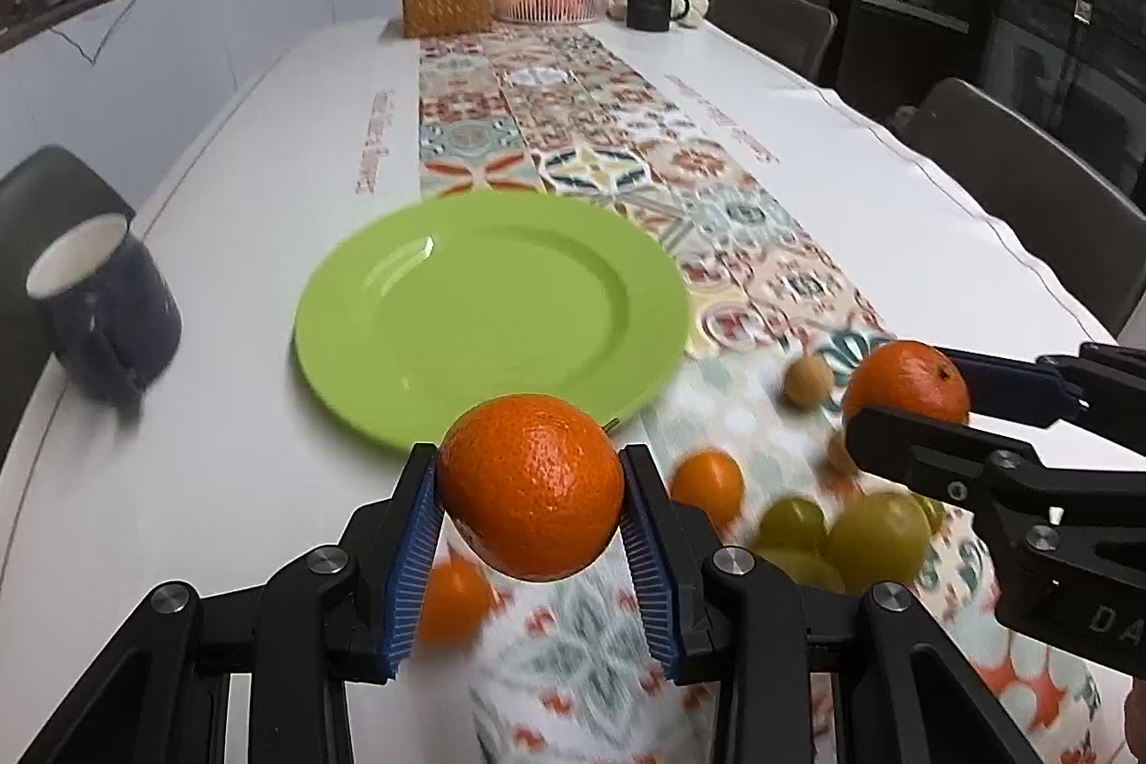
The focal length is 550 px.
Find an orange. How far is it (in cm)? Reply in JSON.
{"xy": [527, 471], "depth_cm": 9.7}
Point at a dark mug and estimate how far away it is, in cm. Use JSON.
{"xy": [104, 300], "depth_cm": 22.8}
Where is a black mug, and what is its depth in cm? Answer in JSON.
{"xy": [650, 0], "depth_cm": 85.1}
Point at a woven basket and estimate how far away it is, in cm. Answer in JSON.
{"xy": [448, 0], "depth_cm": 82.1}
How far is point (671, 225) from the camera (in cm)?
38.7
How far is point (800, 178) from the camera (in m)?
0.45
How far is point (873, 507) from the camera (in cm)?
17.0
